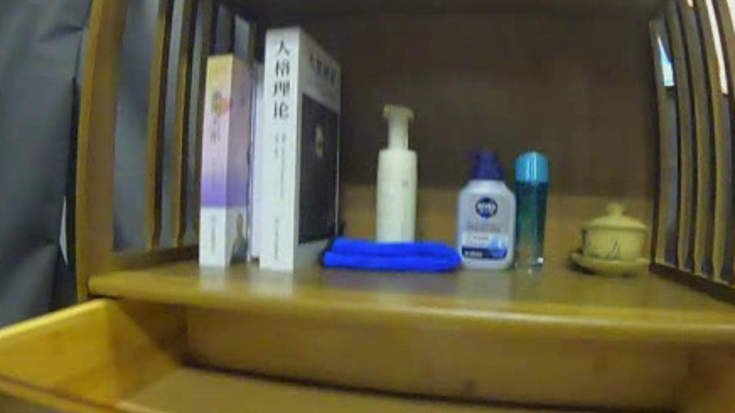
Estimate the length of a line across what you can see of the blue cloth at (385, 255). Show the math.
Physical span ≈ 13.4 cm
Edge pixels: (324, 252), (460, 260)
Span in pixels = √((460 − 324)² + (260 − 252)²) = 136 px
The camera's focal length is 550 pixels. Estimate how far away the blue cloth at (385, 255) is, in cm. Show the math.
Distance from the camera = focal length × physical span ÷ span in pixels = 550 × 13.4 ÷ 136 = 54.2 cm
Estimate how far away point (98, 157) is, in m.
0.432
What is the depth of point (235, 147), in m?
0.530
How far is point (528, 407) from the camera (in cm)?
45.4
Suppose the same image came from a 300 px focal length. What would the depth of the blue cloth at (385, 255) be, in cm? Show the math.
Distance from the camera = focal length × physical span ÷ span in pixels = 300 × 13.4 ÷ 136 = 29.6 cm
